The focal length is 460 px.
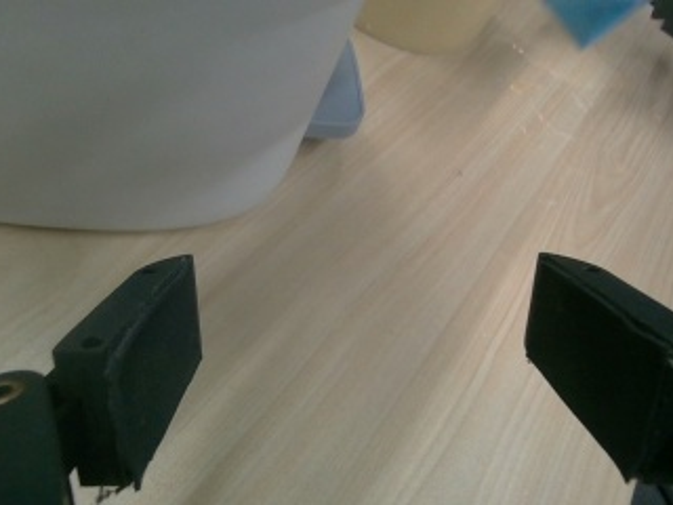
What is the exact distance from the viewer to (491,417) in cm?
20.0

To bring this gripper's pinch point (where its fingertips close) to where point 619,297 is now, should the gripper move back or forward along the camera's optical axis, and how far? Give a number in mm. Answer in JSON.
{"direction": "back", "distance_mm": 35}

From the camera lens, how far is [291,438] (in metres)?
0.169

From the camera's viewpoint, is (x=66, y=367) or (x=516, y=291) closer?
(x=66, y=367)

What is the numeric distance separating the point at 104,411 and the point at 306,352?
0.125 metres

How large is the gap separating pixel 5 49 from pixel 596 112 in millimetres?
369

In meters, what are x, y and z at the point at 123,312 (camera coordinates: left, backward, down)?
(0.035, -0.073, 0.010)

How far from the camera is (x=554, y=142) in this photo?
31.2 centimetres

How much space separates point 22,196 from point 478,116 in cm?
25.6

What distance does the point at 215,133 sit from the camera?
0.151m

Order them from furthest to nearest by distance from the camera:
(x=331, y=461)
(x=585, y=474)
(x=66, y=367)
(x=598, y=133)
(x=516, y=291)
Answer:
(x=598, y=133) → (x=516, y=291) → (x=585, y=474) → (x=331, y=461) → (x=66, y=367)

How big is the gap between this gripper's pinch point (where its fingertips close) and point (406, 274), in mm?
111

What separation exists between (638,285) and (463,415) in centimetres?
15.2

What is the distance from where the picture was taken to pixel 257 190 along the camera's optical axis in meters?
0.194

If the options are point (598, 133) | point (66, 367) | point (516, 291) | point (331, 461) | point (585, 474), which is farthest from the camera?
point (598, 133)

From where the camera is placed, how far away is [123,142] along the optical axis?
0.466 feet

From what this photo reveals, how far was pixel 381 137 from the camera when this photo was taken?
25.9cm

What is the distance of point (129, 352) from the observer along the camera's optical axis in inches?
2.66

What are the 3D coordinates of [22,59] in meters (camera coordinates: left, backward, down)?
(0.080, -0.113, -0.049)

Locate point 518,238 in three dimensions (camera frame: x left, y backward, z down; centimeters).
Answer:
(-10.1, -25.7, -0.8)

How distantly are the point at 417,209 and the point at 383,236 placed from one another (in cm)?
2.9

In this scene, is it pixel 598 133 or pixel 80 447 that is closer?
pixel 80 447

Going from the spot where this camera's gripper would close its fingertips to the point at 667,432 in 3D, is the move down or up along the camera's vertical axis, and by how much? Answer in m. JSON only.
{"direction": "down", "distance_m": 0.019}

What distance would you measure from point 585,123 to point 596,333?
1.012 feet

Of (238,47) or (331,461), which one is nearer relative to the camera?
(238,47)

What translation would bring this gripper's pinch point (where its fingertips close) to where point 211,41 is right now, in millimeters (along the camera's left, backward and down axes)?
(39, -7, -64)

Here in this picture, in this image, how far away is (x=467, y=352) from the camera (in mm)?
211
